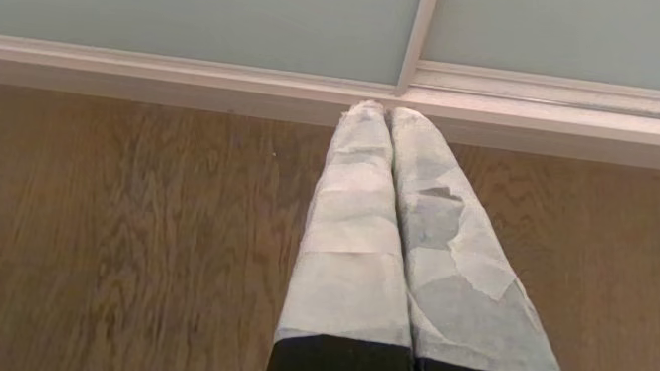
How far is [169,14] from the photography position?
65.0 centimetres

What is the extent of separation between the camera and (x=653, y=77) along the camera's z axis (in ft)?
2.105

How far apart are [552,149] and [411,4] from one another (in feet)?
0.944

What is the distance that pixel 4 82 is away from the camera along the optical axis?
0.770m

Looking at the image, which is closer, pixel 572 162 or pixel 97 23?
pixel 97 23

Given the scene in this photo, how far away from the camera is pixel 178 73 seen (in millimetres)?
726

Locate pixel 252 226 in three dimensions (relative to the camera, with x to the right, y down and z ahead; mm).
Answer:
(-88, 45, 723)

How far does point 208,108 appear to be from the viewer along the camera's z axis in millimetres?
775

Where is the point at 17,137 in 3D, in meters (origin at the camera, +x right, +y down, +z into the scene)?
(-0.368, -0.056, 0.746)

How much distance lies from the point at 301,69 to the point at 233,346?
1.010ft

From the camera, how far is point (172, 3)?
631 mm

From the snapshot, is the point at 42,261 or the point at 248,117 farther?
the point at 248,117

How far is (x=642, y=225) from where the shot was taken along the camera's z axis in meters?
0.755

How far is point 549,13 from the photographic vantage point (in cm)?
57.7

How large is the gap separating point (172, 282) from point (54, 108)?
0.265m

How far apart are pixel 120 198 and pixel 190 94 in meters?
0.145

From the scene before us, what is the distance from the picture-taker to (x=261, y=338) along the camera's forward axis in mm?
655

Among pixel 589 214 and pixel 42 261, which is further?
pixel 589 214

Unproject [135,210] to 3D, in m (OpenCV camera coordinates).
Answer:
(-0.219, 0.028, 0.722)

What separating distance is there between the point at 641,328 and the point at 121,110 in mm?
644

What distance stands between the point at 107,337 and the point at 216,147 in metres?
0.242
